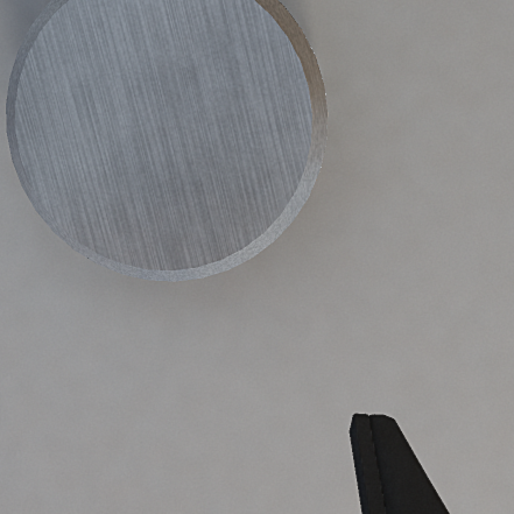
Does the ray from the fingers go within 0.8 centimetres of the point at 162,188? (yes/no)
=> No
Is the fingertip distance to the can shorter than 20 centimetres? (yes/no)
=> Yes
Tell me whether the jaws would still fall short of the point at 162,188 once pushed 6 centimetres along their axis. (yes/no)
=> Yes
